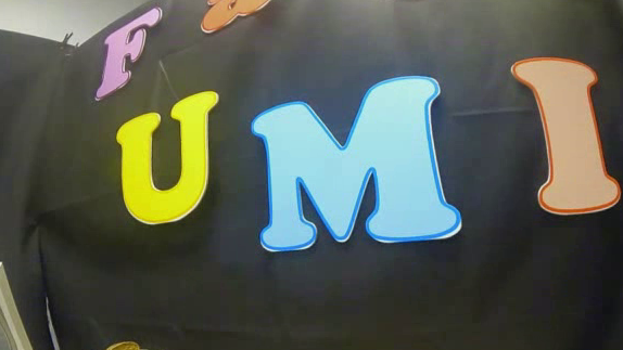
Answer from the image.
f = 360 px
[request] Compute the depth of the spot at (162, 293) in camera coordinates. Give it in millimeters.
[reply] approximately 668 mm
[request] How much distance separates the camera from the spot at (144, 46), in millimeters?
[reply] approximately 838 mm
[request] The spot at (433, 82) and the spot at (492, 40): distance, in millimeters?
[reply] approximately 153 mm
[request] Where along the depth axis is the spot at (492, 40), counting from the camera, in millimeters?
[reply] approximately 511 mm
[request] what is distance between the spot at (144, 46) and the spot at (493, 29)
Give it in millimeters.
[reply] approximately 837 mm
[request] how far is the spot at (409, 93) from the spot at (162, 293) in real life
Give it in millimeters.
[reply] approximately 660 mm
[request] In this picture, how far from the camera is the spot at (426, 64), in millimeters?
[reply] approximately 545 mm
